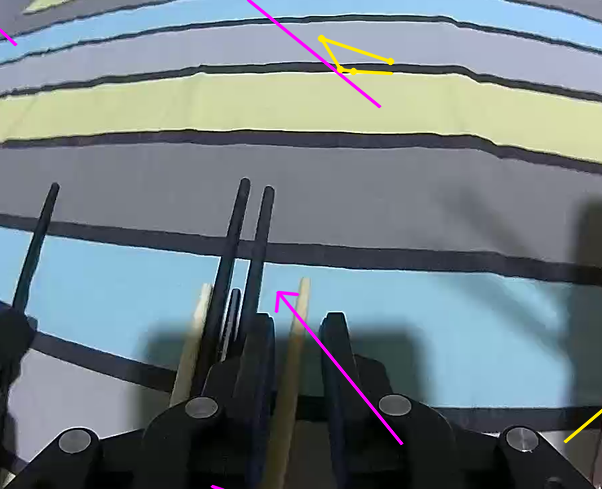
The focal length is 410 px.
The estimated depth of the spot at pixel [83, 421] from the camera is 11.9 cm.
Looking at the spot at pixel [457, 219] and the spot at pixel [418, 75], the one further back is the spot at pixel [418, 75].
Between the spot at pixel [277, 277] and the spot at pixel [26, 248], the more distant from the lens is the spot at pixel [26, 248].
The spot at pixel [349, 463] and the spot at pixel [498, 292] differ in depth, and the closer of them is the spot at pixel [349, 463].
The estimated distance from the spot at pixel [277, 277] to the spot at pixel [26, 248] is 12.0 cm.
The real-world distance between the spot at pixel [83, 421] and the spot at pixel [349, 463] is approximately 9.9 cm.
